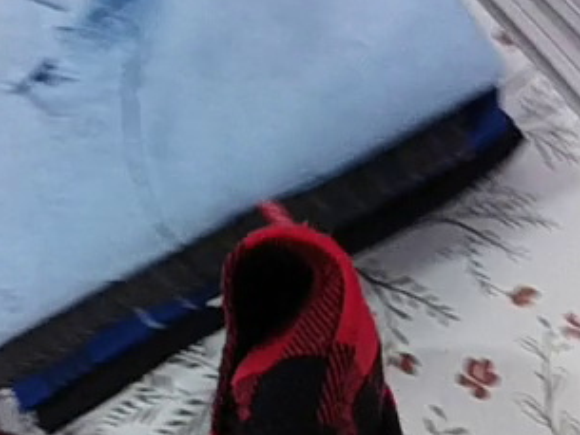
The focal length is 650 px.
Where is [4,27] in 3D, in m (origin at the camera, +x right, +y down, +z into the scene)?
(-0.144, -0.095, 0.296)

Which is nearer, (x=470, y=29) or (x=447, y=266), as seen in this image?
(x=470, y=29)

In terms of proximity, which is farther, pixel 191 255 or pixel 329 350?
pixel 191 255

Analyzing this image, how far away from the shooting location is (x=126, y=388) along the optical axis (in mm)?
305

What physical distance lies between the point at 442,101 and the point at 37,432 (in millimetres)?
268

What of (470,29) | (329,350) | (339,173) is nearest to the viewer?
(329,350)

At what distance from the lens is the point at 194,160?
20.7 centimetres

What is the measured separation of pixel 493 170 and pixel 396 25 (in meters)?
0.108

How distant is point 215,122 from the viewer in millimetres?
207

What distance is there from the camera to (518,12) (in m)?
0.333

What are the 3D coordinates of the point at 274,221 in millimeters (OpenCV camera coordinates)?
(-5, 1, 219)

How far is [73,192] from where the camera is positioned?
0.713 ft

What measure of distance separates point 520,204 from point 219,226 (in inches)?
5.48

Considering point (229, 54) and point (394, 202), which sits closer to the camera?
point (229, 54)

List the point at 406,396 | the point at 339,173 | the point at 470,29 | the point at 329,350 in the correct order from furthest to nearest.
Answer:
1. the point at 406,396
2. the point at 339,173
3. the point at 470,29
4. the point at 329,350

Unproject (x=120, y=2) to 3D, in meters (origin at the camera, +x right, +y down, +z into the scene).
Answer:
(-0.072, -0.092, 0.261)

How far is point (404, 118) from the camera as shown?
0.659ft

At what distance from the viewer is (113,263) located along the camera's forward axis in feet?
0.713

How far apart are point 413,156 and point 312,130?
3.9cm

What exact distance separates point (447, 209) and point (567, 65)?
0.103 metres

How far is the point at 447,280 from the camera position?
276 mm

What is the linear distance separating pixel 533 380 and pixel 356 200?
106 millimetres

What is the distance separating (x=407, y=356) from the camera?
268 millimetres
